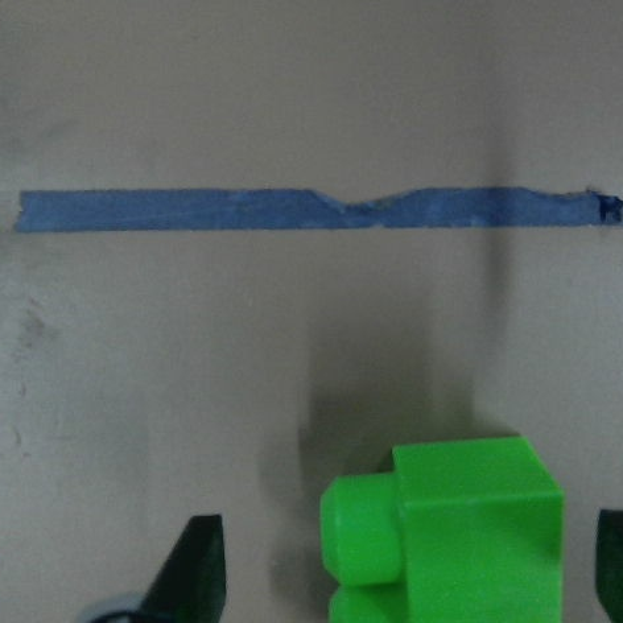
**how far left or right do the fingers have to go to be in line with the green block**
0.008 meters right to line up with the green block.

